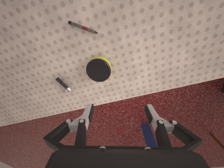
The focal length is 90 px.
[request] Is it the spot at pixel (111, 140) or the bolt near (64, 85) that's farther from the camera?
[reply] spot at pixel (111, 140)
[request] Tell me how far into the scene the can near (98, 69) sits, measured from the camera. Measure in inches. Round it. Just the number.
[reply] 12
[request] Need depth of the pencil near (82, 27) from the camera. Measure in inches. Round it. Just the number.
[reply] 11
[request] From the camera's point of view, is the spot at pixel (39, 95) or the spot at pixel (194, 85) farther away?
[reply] spot at pixel (194, 85)
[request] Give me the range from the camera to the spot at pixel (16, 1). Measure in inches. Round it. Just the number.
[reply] 10
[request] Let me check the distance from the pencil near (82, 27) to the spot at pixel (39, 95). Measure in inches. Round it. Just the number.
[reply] 14
